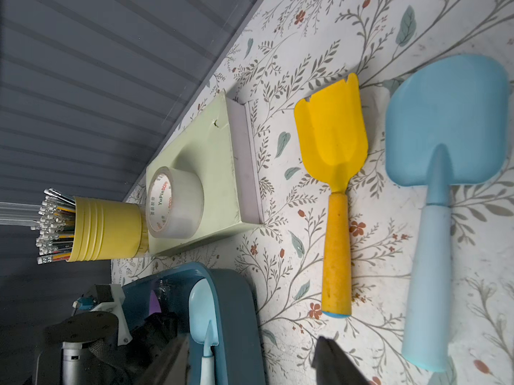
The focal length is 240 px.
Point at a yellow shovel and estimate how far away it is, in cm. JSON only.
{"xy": [329, 121], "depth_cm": 24.2}
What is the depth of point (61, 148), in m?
0.567
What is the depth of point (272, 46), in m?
0.332
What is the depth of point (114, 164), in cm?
65.9
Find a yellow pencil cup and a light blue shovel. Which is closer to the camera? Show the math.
Yellow pencil cup: at (109, 222), depth ≈ 44.6 cm
Light blue shovel: at (447, 107), depth ≈ 17.6 cm
Compare the depths: 17.6 < 44.6
Closer: light blue shovel
